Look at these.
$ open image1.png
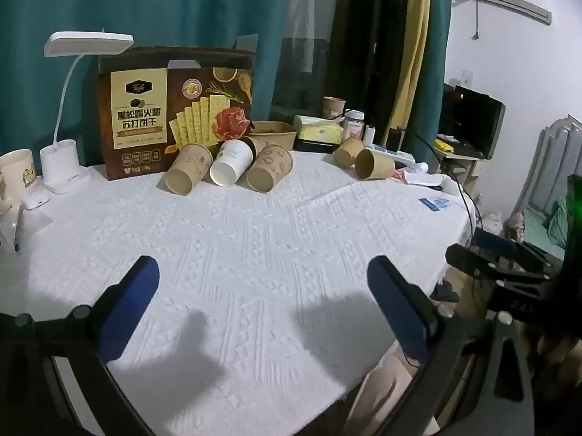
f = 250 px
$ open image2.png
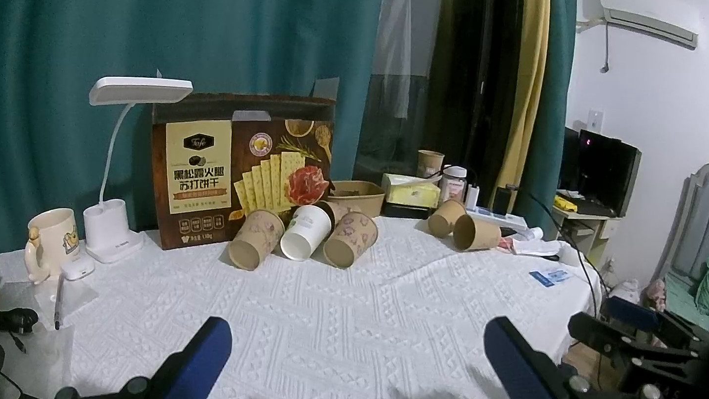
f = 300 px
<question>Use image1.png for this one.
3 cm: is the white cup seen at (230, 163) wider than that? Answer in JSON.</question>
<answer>{"estimate": true}</answer>
